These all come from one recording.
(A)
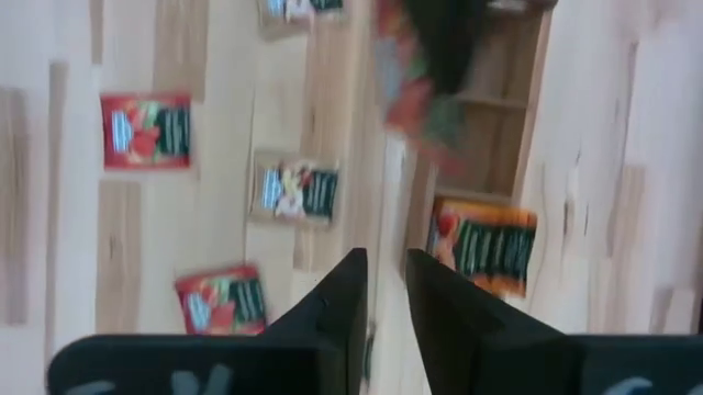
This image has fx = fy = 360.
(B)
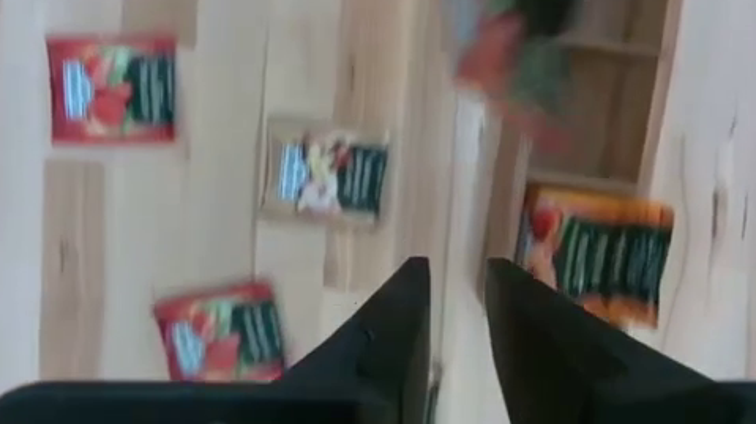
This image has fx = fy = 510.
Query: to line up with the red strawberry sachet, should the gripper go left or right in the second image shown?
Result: left
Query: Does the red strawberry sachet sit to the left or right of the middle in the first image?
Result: left
